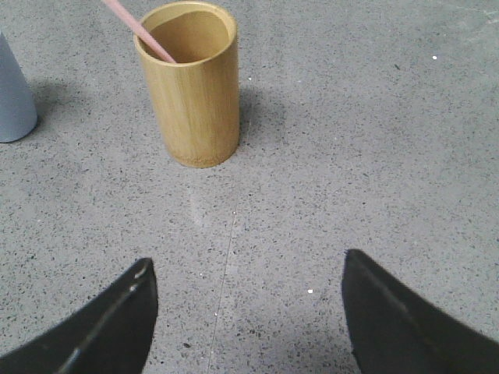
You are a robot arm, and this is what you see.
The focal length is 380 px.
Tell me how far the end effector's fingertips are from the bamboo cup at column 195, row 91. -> 21.2 centimeters from the fingertips.
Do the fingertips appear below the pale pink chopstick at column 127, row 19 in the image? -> Yes.
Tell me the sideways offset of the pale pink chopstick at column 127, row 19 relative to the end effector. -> About 9.1 centimeters left.
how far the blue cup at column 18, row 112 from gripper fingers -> I estimate 35.8 centimeters.
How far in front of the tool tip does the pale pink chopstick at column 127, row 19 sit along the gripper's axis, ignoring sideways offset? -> About 20.5 centimeters along the axis.
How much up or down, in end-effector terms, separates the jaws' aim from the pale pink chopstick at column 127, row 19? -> Shift 8.0 centimeters up to line up.
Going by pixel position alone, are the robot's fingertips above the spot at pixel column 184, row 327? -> Yes.
